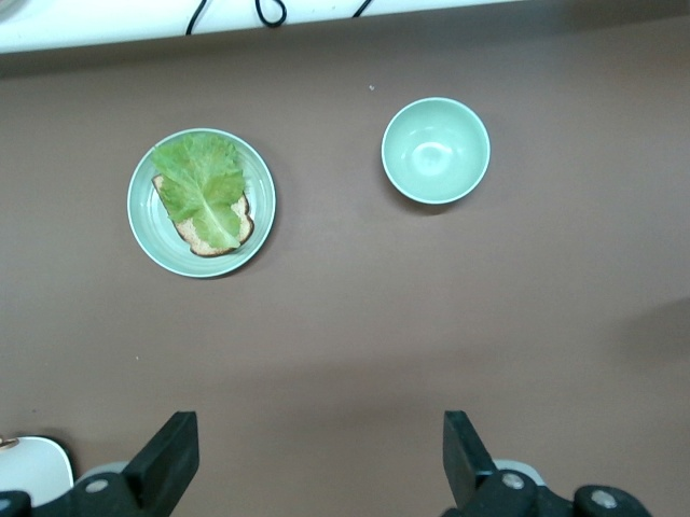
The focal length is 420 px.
In image terms, the vertical direction the green bowl located at 435,148 must move to reach the green plate located at 154,232 is down.
To be horizontally centred in the photo, the green plate located at 154,232 would need to move right.
In the image, the green plate located at 154,232 is, relative to the green bowl located at 435,148, on the left.
